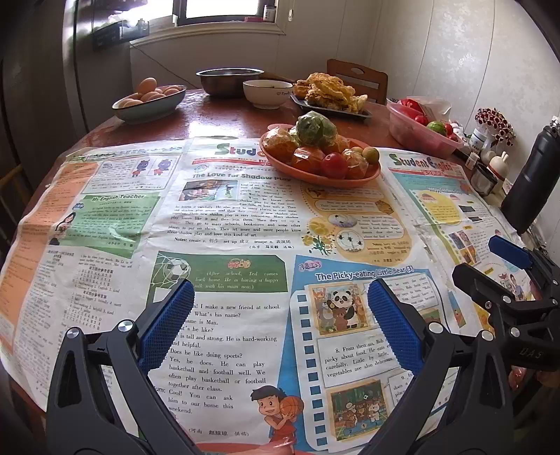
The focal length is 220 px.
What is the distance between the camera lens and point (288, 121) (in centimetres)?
39.1

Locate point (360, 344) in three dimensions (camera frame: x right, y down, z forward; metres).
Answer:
(0.056, 0.084, 0.126)

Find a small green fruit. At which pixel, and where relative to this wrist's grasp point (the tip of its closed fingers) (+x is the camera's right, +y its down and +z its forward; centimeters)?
(371, 154), offset (11.6, -12.3, 11.5)

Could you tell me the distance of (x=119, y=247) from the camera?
0.153 m

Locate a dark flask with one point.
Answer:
(534, 179)

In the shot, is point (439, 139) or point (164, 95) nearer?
point (439, 139)

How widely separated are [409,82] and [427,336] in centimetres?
132.8

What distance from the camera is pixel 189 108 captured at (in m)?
0.420

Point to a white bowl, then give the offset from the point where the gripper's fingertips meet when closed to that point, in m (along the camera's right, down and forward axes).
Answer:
[268,93], offset (-0.024, -0.305, 0.257)

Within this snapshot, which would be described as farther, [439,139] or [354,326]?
[439,139]

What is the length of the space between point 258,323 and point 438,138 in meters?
0.432

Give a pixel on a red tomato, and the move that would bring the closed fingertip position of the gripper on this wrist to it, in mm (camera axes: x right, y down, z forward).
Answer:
(333, 165), offset (55, -94, 78)

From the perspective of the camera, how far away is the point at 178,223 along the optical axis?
0.182 metres

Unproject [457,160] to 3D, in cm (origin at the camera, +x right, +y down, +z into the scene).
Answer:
(49.5, -17.7, 43.2)

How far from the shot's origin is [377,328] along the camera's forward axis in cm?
13.4

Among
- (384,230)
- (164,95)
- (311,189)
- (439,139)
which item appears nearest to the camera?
(384,230)

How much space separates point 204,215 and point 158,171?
0.109m

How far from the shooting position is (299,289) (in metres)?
0.153

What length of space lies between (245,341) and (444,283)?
0.194m

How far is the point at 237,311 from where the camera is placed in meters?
0.137

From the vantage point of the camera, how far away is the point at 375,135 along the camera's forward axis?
0.409 m

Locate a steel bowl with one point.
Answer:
(229, 81)

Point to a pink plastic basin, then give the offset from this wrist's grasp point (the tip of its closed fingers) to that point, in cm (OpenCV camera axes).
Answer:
[417, 135], offset (27.7, -21.4, 21.4)
